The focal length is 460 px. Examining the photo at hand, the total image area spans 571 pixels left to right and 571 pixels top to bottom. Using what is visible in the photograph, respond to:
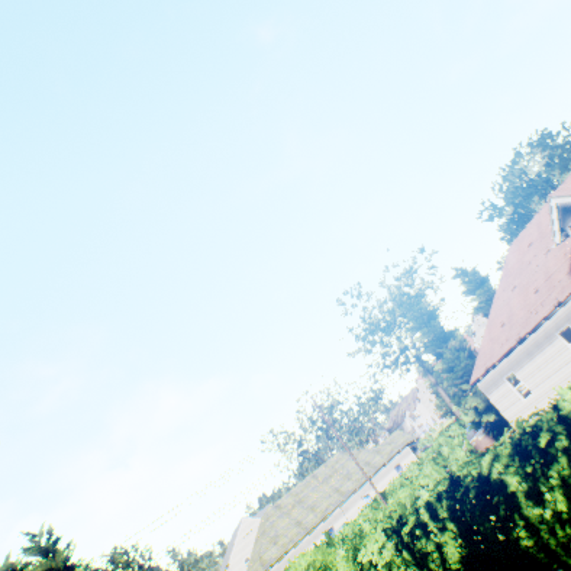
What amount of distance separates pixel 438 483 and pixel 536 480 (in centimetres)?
362

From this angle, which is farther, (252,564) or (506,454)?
(252,564)

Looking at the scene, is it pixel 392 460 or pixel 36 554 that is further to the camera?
pixel 36 554

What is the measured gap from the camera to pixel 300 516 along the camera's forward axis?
51202 millimetres

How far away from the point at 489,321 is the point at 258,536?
39.6m

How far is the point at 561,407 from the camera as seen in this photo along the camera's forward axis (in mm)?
7183

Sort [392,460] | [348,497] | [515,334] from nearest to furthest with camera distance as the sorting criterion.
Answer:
[515,334] < [348,497] < [392,460]

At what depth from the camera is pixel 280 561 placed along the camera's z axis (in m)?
47.4

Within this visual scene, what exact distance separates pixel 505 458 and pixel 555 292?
51.5ft

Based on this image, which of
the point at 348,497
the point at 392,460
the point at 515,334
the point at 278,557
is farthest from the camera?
the point at 392,460

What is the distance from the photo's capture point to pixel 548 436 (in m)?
7.33

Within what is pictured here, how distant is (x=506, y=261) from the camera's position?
27323mm

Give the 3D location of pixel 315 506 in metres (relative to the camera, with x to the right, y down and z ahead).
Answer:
(3.55, 22.41, 51.72)

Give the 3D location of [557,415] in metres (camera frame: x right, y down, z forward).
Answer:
(4.47, 2.10, 7.40)

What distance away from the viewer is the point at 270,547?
49047mm

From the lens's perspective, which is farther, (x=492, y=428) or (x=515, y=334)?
(x=492, y=428)

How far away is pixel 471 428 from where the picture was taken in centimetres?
3044

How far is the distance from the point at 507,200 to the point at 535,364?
14755mm

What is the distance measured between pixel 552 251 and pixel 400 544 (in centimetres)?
1685

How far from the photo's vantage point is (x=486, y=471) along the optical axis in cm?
896

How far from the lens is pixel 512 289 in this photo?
83.9 feet

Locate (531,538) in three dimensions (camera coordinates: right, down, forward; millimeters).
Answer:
(4362, 4390, 8296)

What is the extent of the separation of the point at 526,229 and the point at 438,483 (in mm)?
19281
